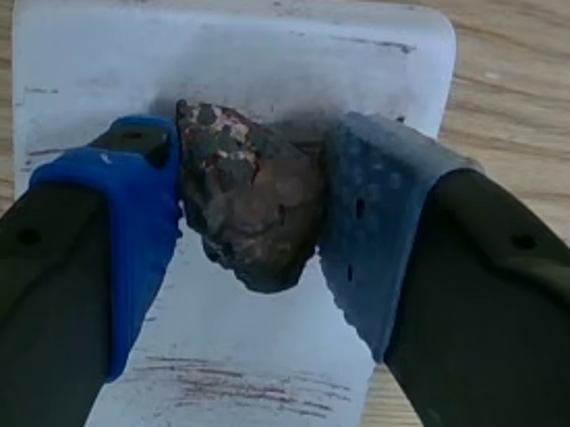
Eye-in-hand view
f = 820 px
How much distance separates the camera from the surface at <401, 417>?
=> 17.1 cm
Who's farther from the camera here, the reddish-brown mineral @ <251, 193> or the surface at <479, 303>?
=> the reddish-brown mineral @ <251, 193>
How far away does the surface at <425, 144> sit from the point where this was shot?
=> 12.2 cm
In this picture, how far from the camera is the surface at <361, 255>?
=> 12.8 cm
